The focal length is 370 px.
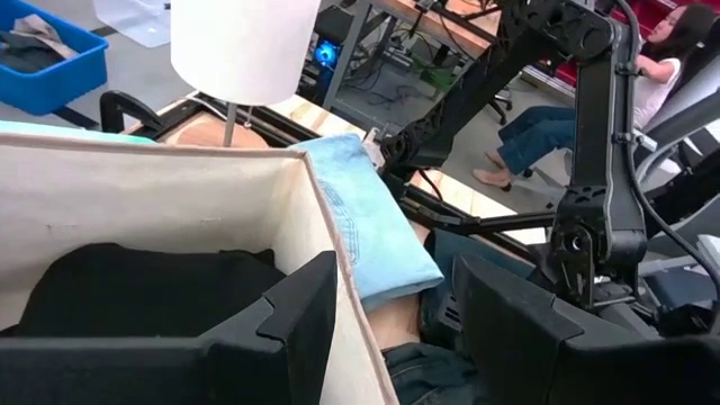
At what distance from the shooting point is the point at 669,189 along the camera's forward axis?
50.8 centimetres

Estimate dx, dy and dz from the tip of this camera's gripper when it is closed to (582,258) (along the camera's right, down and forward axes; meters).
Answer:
(0.190, 0.029, 0.221)

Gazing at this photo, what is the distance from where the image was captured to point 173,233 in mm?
362

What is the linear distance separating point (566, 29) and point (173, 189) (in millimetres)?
408

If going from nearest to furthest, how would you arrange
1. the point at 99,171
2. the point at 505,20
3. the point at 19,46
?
the point at 99,171 < the point at 505,20 < the point at 19,46

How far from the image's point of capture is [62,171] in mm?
278

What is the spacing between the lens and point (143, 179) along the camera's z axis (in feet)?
1.012

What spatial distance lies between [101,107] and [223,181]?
1.180 ft

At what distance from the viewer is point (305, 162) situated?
1.161ft

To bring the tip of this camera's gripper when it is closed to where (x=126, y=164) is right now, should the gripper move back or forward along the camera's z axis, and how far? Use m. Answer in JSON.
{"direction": "forward", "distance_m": 0.185}

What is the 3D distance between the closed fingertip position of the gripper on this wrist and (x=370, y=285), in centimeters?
36.1

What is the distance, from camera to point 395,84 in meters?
2.557

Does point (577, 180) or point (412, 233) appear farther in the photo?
point (412, 233)

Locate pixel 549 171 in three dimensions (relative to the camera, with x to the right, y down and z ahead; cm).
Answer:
(131.7, -24.1, 256.6)

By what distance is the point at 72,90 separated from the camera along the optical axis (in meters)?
1.546

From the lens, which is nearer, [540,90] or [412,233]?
[412,233]

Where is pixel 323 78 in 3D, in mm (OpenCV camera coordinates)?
(-235, -743, 2120)

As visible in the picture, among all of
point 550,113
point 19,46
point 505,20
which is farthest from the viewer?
point 550,113

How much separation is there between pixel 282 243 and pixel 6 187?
0.768 ft

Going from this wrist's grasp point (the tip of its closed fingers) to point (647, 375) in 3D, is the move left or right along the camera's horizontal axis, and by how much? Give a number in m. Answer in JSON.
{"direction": "right", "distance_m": 0.022}

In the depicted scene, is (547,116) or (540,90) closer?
(547,116)

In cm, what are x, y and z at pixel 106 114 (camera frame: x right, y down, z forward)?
(-39.2, -13.9, 54.8)

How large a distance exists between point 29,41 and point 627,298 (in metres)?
2.198

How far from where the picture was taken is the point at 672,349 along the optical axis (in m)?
0.038

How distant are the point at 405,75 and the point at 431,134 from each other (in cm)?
233.7

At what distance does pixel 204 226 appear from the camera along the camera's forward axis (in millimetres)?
371

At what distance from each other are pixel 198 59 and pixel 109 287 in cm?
25.5
